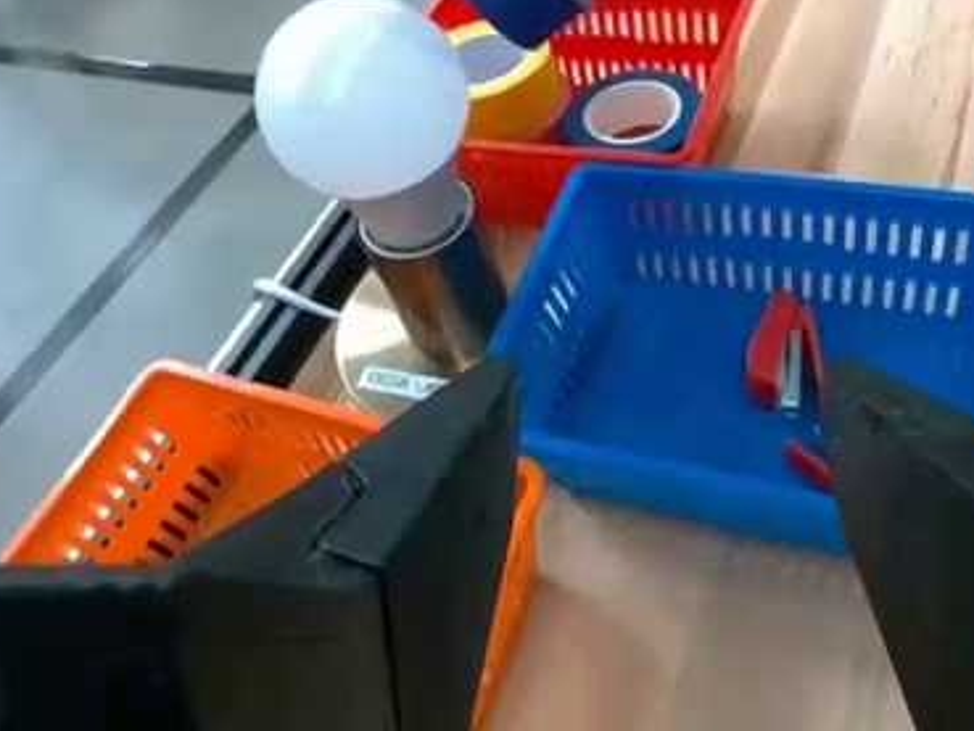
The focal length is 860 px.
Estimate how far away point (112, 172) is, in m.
2.034
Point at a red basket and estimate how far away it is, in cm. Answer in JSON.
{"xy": [645, 46], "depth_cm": 39.7}
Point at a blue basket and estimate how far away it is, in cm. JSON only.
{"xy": [906, 244], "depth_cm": 28.3}
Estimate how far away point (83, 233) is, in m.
1.905
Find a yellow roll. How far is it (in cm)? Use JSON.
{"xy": [513, 93], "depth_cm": 36.3}
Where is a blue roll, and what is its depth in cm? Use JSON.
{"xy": [632, 114], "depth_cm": 37.3}
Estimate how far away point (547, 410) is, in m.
0.285
